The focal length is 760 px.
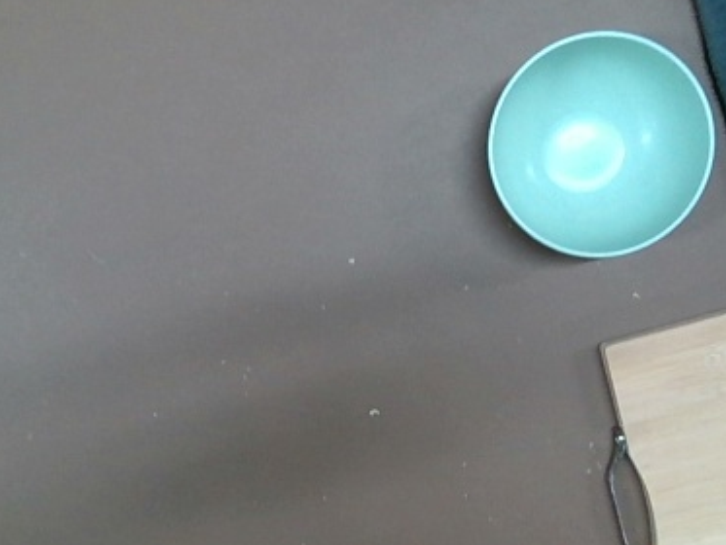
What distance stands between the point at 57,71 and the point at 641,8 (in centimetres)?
39.5

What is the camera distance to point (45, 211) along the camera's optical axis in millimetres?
536

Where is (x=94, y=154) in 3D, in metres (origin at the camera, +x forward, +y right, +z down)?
(0.529, -0.188, -0.082)

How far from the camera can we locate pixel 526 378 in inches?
20.42

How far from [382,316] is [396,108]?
0.464 feet

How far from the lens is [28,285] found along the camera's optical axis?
0.543m

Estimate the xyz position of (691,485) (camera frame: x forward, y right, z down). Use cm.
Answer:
(50.7, 22.5, 14.6)

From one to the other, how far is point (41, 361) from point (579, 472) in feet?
1.292

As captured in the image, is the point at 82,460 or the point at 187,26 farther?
the point at 82,460

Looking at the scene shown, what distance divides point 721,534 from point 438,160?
0.321 metres

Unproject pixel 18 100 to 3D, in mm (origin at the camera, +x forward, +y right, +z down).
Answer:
(530, -241, -120)

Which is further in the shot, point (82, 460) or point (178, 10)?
point (82, 460)

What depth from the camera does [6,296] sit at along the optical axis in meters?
0.545

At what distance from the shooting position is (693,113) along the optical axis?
44.9cm

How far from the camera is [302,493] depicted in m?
0.539

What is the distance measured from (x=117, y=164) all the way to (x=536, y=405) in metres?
0.336

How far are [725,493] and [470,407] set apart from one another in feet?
0.598

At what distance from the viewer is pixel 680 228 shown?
1.645ft

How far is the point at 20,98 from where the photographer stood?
0.530 meters

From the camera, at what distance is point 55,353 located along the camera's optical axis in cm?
54.6
